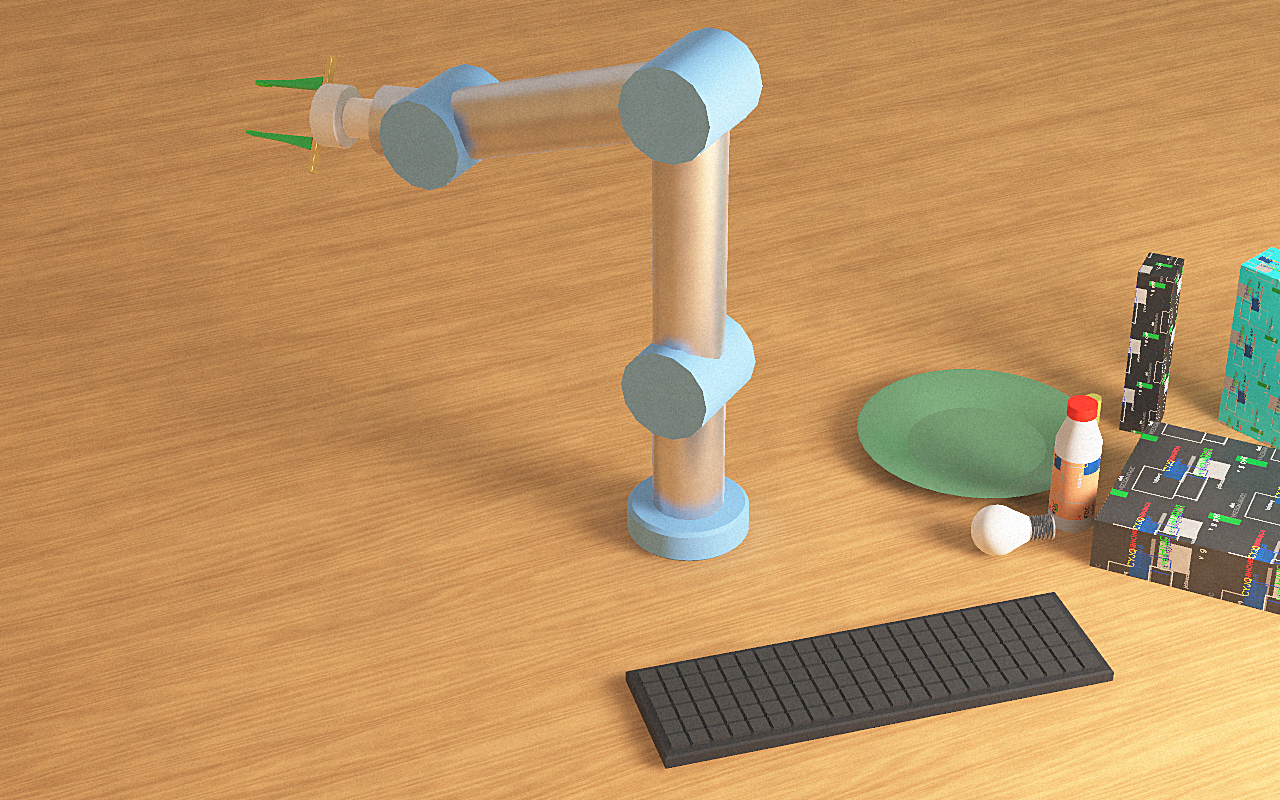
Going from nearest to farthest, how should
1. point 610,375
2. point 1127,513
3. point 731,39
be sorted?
1. point 731,39
2. point 1127,513
3. point 610,375

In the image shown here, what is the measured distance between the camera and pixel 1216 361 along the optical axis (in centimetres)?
265.0

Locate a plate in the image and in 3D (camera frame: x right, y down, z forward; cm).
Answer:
(966, 432), at (35.4, 3.5, 251.9)

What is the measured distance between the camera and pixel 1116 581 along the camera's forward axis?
7.522ft

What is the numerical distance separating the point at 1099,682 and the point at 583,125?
70.6cm

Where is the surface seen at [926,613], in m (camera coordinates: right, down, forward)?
(0.278, 0.207, 2.251)

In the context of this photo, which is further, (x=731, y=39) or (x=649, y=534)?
(x=649, y=534)

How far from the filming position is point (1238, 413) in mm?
2513

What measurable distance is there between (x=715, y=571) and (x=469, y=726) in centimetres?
33.0

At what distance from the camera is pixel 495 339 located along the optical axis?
8.874 feet

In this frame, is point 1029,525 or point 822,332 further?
point 822,332

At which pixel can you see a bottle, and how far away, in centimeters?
(1076, 466), 232.3 centimeters

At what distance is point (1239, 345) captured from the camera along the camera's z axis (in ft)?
8.126

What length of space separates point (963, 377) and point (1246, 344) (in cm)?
31.1

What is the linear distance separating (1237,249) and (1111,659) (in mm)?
866

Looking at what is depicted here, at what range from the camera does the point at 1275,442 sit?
8.169 ft

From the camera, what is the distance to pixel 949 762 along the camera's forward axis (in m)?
2.065

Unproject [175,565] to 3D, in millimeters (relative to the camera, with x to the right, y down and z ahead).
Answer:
(-466, 166, 2328)

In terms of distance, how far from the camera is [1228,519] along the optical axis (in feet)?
7.487
